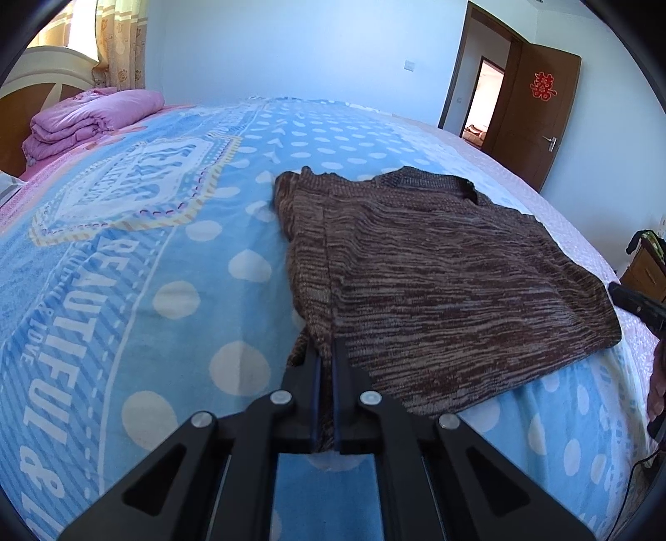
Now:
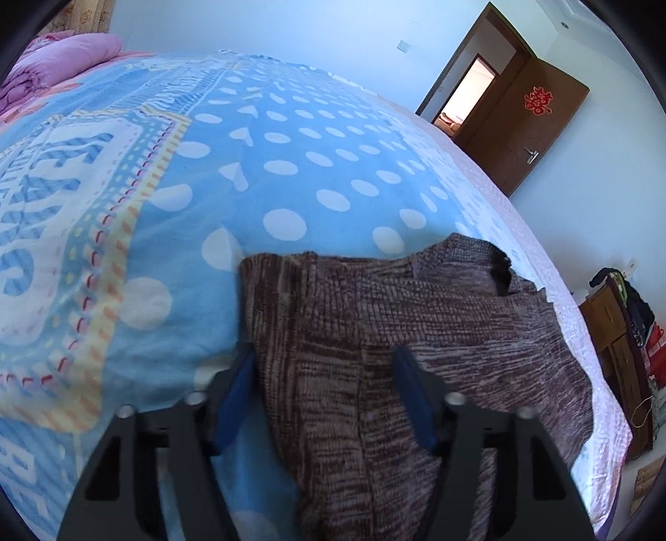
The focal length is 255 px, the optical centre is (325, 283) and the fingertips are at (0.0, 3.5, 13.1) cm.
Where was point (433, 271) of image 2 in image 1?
[394, 185]
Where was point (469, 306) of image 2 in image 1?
[420, 196]
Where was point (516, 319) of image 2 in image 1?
[471, 207]
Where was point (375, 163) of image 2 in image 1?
[369, 150]
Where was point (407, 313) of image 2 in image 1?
[365, 191]
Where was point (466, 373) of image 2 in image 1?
[414, 221]
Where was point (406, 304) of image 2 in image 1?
[365, 189]
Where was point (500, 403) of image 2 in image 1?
[451, 242]
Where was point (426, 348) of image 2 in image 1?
[378, 204]
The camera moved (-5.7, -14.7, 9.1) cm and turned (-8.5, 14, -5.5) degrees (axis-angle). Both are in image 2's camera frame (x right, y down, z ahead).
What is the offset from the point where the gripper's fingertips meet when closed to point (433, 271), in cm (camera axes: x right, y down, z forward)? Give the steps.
Match in image 1: (394, 185)
Lens distortion: too large to triangulate
Depth ~ 18.7 cm
Right of the camera ~ 8.4 cm
Down from the camera ~ -0.9 cm
From the fingertips = (right, down, depth) - fingertips = (8.4, -0.9, 18.7) - (0.0, 3.5, 13.1) = (8.4, -4.4, 5.6) cm
Would closing now pinch that exact spot? no
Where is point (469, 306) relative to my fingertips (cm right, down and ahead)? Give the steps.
Match in image 1: (420, 196)
Lens distortion: too large to triangulate
Depth ~ 17.8 cm
Right of the camera ~ 11.4 cm
Down from the camera ~ 1.8 cm
From the fingertips = (right, down, depth) - fingertips = (11.4, 1.8, 17.8) - (0.0, 3.5, 13.1) = (11.4, -1.7, 4.7) cm
Would closing now pinch that exact spot? no
